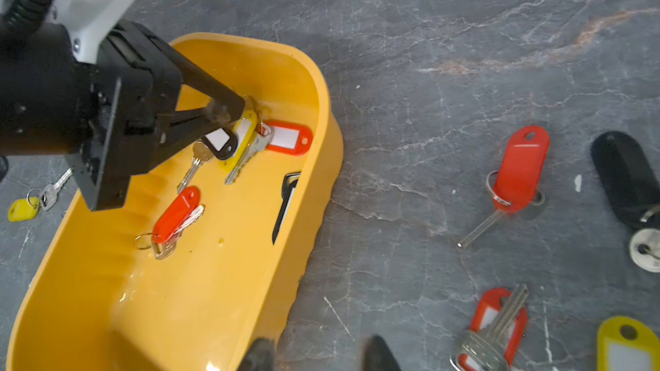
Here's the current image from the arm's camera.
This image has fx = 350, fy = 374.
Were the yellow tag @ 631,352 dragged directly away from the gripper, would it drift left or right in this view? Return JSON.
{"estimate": "right"}

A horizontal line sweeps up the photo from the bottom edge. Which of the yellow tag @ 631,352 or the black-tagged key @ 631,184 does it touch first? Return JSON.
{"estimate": "the yellow tag"}

